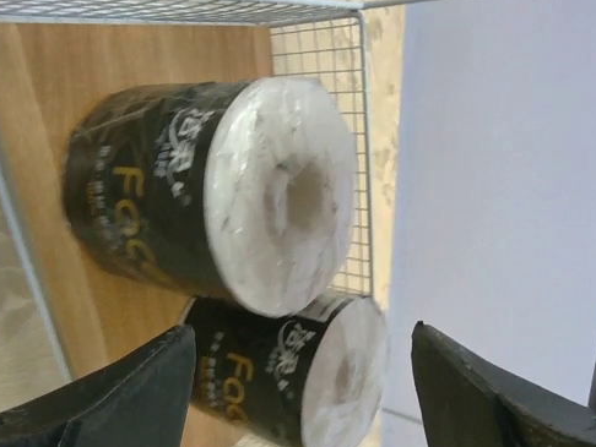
### Which is the shorter reach from the fingertips, the lowest shelf board at (42, 72) or the roll at (207, 189)?
roll

